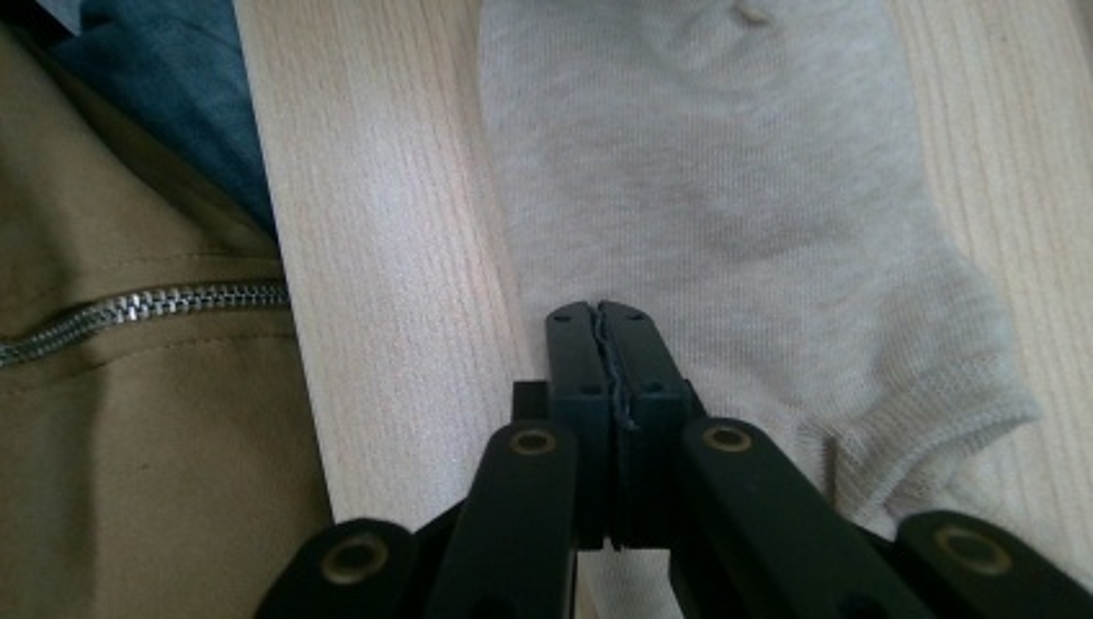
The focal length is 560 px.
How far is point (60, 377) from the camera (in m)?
0.139
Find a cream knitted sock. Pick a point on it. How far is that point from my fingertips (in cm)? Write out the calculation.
Where the fingertips would meet: pixel (589, 341), depth: about 11.2 cm
Cream knitted sock: pixel (705, 130), depth: about 11.6 cm
Ahead = object depth - fingertip depth = 11.6 - 11.2 = 0.4 cm
Right of the fingertips: about 2.4 cm
Down from the fingertips: about -4.3 cm
Distance = sqrt(ahead^2 + right^2 + down^2) = sqrt(0.4^2 + 2.4^2 + (-4.3)^2) = 4.9 cm
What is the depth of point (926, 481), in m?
0.104
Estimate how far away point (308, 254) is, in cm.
12.0
